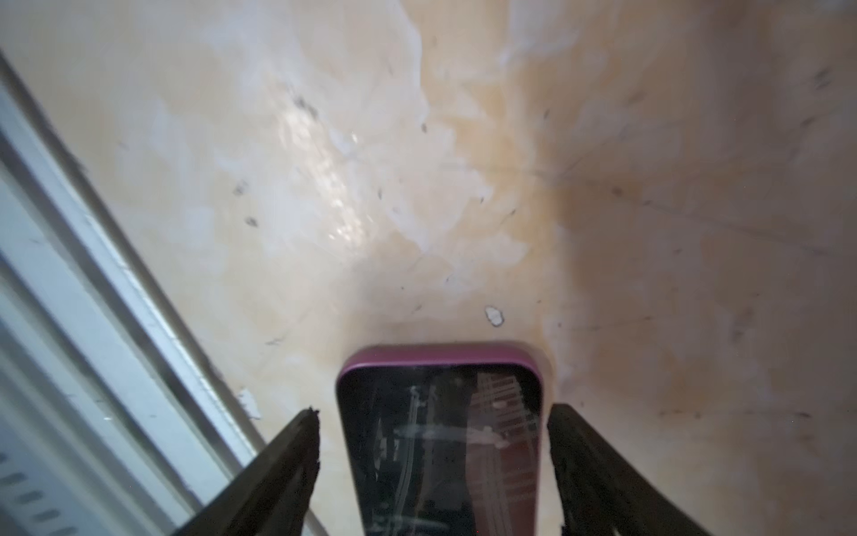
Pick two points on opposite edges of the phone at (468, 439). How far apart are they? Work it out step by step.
Physical size ≈ 7.0 cm
Opposite edges: (345, 439), (540, 439)
Size in pixels = 540 - 345 = 195 px
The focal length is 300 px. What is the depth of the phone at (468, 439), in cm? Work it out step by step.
Distance from the camera = focal length × physical size / size in pixels = 300 × 7.0 / 195 = 10.8 cm
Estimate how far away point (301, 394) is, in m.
0.118
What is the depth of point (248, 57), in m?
0.085
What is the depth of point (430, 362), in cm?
9.9
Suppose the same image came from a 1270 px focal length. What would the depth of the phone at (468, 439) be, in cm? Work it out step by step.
Distance from the camera = focal length × physical size / size in pixels = 1270 × 7.0 / 195 = 45.6 cm
